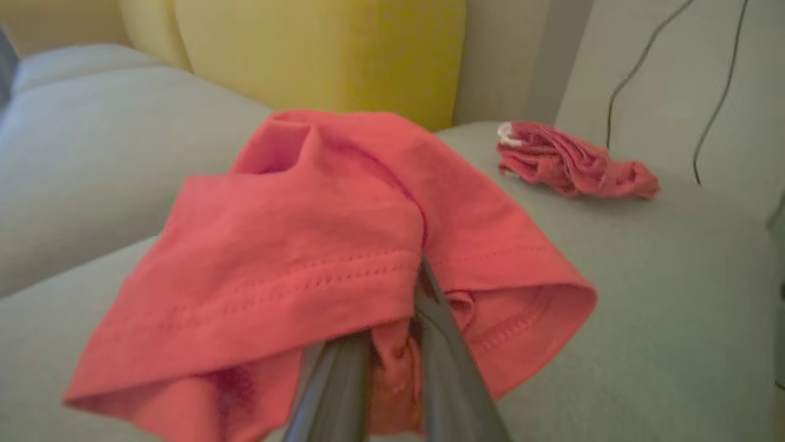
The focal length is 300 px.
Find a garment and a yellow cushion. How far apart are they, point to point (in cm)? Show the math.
Garment: pixel (552, 158), depth ≈ 34.5 cm
Yellow cushion: pixel (341, 56), depth ≈ 54.6 cm
Gap in the image plane ≈ 36.8 cm
Depth gap = 54.6 - 34.5 = 20.1 cm
Total distance = sqrt(gap in the image plane^2 + depth gap^2) = sqrt(36.8^2 + 20.1^2) = 41.9 cm
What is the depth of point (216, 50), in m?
0.94
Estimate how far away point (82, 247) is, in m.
0.38
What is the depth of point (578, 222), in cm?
31.8
